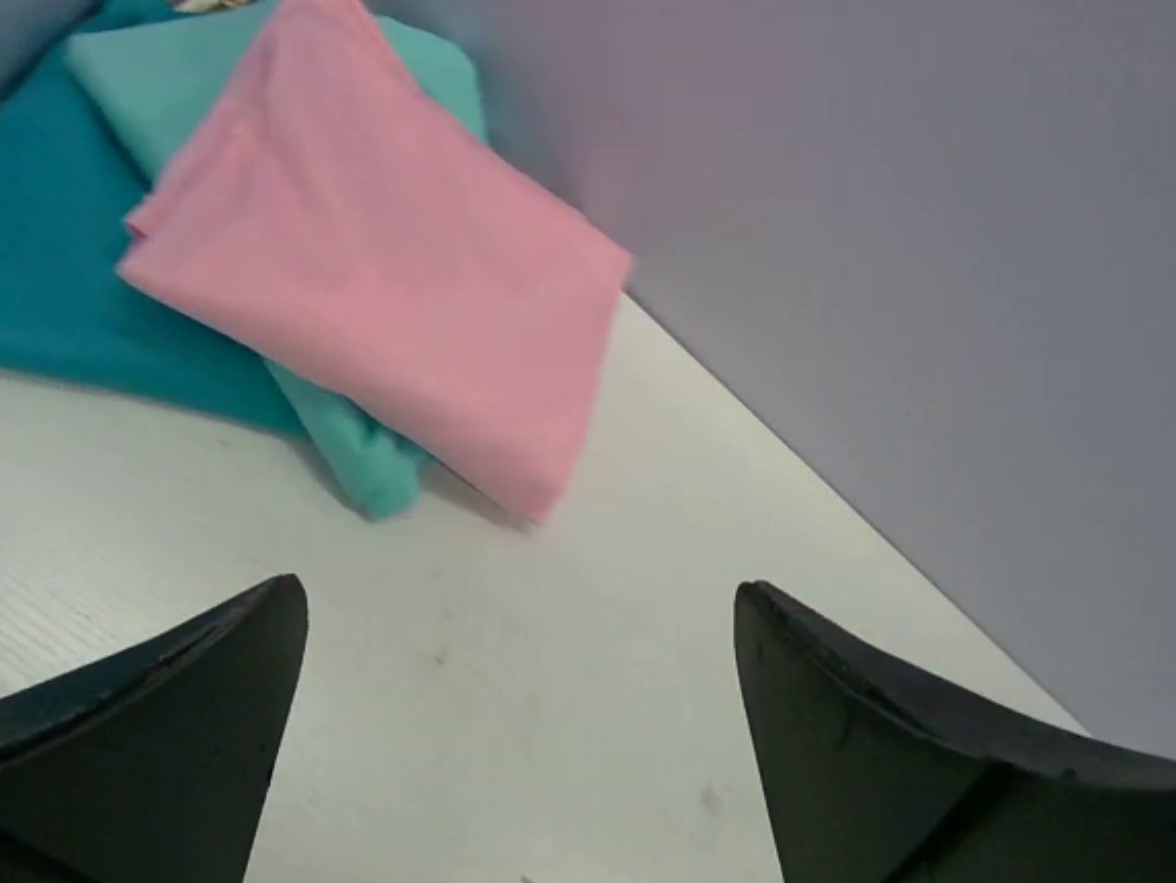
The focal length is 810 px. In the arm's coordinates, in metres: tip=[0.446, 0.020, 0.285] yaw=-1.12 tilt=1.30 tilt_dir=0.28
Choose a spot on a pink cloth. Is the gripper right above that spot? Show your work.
Pink cloth: pixel (332, 224)
Going straight down, the gripper lands at: (238, 713)
Gap right in the image ≈ -0.009 m (measured in the arm's xy plane; from this camera angle, the point appears right of the landing spot)
Gap up in the image ≈ 0.193 m
Image right, in the arm's axes = (cos(yaw), sin(yaw)) = (cos(-1.12), sin(-1.12)) = (0.436, -0.900)
Image up, in the arm's axes = (-sin(yaw), cos(yaw)) = (0.900, 0.436)
Move = gap right · image right + gap up · image up = -0.009 · (0.436, -0.900) + 0.193 · (0.900, 0.436) = (0.170, 0.092) m
New position = tip + move = (0.446, 0.020) + (0.170, 0.092) = (0.616, 0.112) m
Length of the move = √(0.170² + 0.092²) = 0.193 m
Lined up (within 0.02 m)? 0.193 ≥ 0.02, so no
